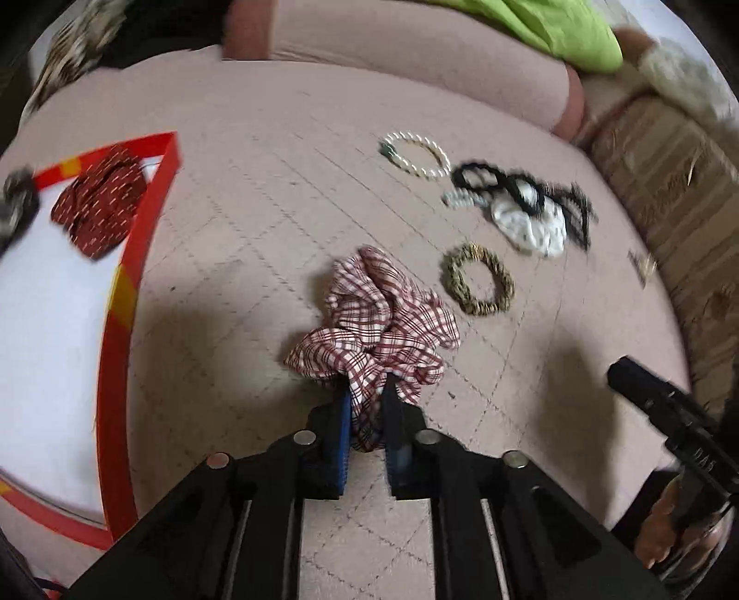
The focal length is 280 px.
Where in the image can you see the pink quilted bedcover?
(276,194)

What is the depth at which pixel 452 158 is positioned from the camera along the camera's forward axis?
266 mm

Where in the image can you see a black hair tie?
(485, 177)

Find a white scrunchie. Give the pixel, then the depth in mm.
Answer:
(530, 226), 214 mm

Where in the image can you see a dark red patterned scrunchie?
[99,203]

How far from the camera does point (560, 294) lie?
22.4 centimetres

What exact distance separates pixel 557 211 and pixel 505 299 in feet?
0.46

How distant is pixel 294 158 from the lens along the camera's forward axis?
0.676 feet

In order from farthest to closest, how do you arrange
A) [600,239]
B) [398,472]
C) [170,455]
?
[600,239]
[170,455]
[398,472]

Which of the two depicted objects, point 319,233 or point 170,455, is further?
point 319,233

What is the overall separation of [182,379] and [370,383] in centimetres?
9.7

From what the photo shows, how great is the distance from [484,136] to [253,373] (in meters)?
0.40

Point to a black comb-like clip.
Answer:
(577, 213)

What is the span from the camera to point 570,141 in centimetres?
47.4

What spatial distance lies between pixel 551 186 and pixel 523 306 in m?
0.25

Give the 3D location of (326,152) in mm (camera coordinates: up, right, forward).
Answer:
(135, -36, 218)

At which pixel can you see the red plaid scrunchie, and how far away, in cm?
(377, 318), 12.2 cm

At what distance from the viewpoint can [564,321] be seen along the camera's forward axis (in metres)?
0.21

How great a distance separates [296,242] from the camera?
17.3 cm

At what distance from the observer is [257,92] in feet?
0.81

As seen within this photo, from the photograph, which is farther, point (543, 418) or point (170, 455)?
point (543, 418)

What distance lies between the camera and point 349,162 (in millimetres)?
219

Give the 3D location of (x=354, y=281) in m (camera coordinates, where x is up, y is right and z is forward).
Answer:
(0.012, -0.006, 0.130)
